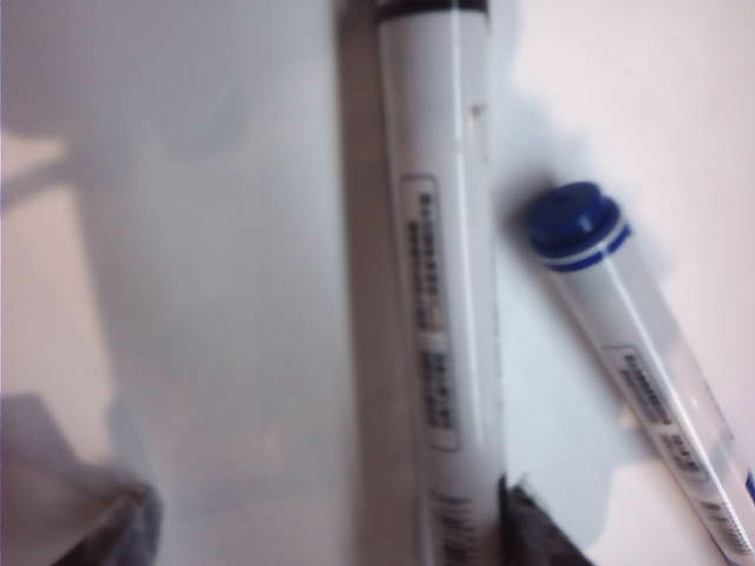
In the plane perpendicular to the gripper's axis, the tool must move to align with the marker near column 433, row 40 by 1.5 cm right and 7.2 cm up.
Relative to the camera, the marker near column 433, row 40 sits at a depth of 6.8 cm.
